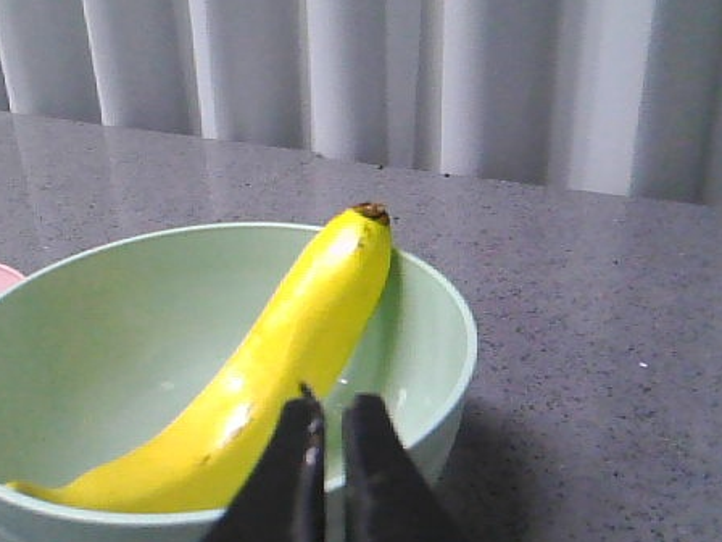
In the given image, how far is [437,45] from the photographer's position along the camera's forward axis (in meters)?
0.685

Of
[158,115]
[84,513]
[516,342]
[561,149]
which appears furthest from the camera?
[158,115]

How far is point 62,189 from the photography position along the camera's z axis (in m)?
0.701

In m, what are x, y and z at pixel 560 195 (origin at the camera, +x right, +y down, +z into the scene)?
(0.165, -0.063, 0.663)

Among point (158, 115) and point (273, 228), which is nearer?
point (273, 228)

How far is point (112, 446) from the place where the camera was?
0.347m

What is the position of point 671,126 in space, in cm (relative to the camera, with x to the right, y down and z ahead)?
(24.3, -11.4, 63.3)

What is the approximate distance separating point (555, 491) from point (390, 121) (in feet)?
1.515

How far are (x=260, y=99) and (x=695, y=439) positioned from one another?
0.536 m

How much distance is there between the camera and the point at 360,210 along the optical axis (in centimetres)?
34.3

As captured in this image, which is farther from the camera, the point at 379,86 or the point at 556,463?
the point at 379,86

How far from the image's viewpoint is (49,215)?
646mm

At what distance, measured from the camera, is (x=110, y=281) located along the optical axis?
36.2 centimetres

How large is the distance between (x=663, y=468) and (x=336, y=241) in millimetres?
180

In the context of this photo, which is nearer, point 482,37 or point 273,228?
point 273,228

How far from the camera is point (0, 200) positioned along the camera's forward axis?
2.229 ft

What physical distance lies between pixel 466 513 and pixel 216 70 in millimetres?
560

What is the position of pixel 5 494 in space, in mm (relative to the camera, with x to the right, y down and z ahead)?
(-97, 61, 216)

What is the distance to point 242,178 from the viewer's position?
71.8 centimetres

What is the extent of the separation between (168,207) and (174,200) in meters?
0.017

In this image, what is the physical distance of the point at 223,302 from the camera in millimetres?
380

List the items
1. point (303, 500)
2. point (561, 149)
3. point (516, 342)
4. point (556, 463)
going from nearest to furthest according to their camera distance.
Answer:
point (303, 500) < point (556, 463) < point (516, 342) < point (561, 149)

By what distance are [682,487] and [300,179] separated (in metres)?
0.440
